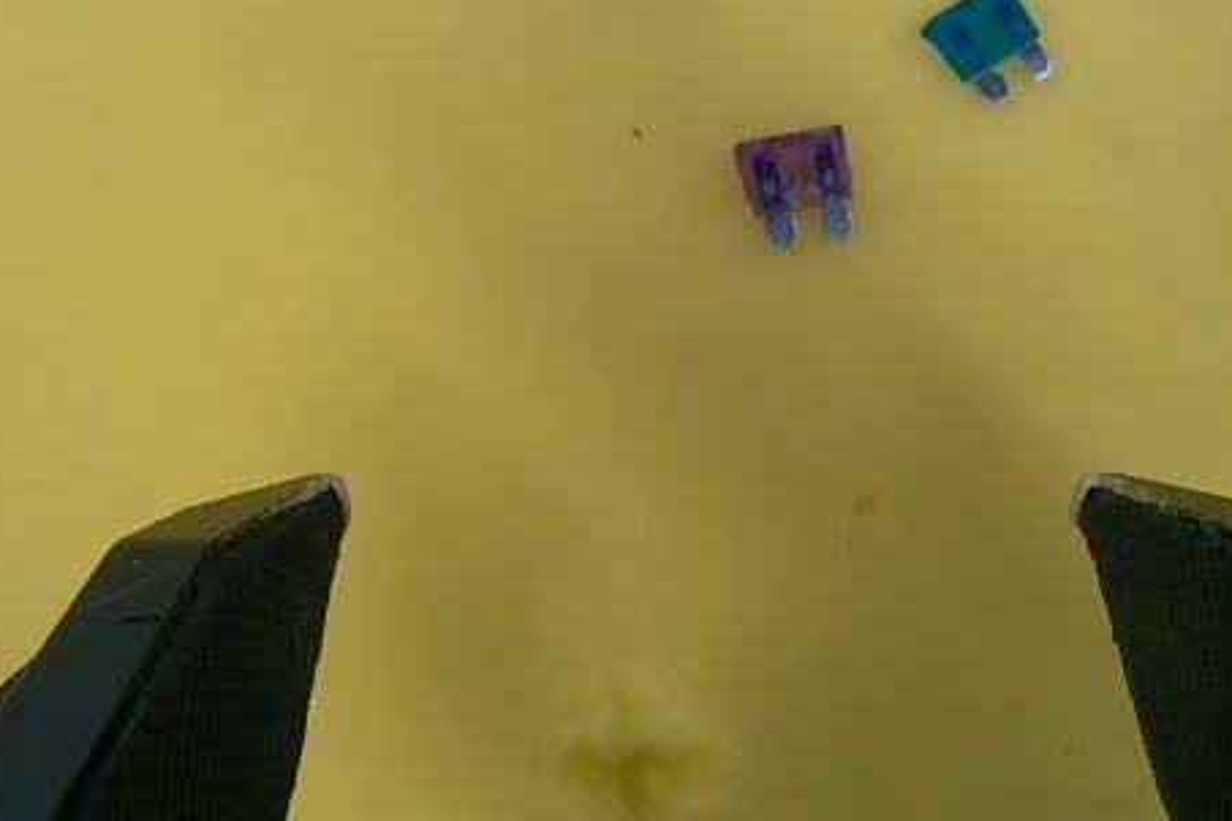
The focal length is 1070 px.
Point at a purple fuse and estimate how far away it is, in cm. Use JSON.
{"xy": [795, 172], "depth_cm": 17.3}
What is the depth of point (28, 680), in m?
0.063
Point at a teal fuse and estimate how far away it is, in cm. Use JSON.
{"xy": [988, 28], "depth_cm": 18.4}
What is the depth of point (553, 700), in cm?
14.1
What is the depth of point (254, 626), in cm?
8.0
